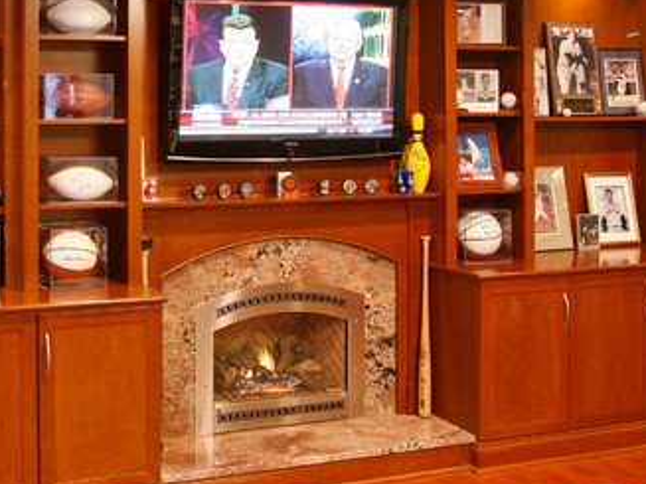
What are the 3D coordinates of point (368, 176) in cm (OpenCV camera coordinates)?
(21, -31, 550)

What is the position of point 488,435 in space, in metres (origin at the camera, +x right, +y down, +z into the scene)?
(0.74, 0.87, 5.28)

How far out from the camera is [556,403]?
5.45 metres

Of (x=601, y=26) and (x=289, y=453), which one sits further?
(x=601, y=26)

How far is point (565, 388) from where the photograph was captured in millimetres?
5476

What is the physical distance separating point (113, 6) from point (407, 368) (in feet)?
7.30

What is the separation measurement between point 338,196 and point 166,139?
0.87 meters

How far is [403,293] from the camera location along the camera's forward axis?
557cm

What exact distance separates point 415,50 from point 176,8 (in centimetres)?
126

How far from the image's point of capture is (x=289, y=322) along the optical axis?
548cm

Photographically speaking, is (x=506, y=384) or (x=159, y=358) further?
(x=506, y=384)

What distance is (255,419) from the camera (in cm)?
524

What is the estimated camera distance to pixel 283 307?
17.4ft

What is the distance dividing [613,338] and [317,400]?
1425 millimetres

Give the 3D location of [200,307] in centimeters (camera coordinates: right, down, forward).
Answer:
(-54, 29, 508)

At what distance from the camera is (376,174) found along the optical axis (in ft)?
18.1

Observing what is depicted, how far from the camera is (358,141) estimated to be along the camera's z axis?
5.32 m

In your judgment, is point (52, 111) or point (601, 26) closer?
point (52, 111)

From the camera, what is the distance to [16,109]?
453cm

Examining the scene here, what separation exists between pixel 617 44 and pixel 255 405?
2661mm

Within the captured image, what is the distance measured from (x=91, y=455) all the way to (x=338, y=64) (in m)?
2.07
